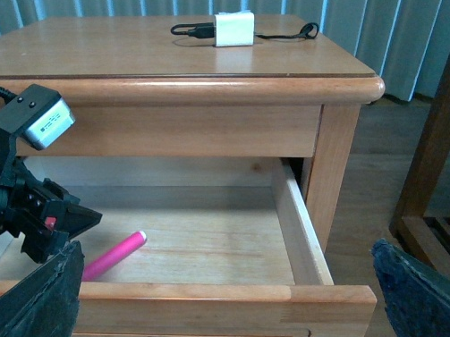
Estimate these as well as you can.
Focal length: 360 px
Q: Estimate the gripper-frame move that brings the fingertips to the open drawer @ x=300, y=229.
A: 9.7 cm to the right, then 16.0 cm down, then 20.4 cm forward.
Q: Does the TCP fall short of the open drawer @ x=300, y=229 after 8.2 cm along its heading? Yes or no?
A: Yes.
